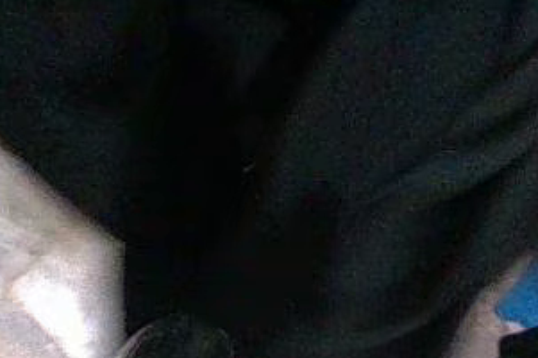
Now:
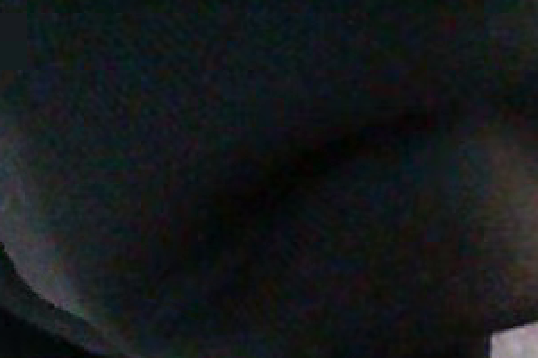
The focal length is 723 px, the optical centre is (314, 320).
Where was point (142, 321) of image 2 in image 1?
moved
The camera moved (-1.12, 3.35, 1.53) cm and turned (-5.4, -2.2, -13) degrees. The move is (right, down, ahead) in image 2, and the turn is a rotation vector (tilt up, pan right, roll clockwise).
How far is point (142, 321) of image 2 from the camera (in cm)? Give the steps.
Same point in image 1: it moved, so can't triangulate
Depth by eye ≈ 6.2 cm
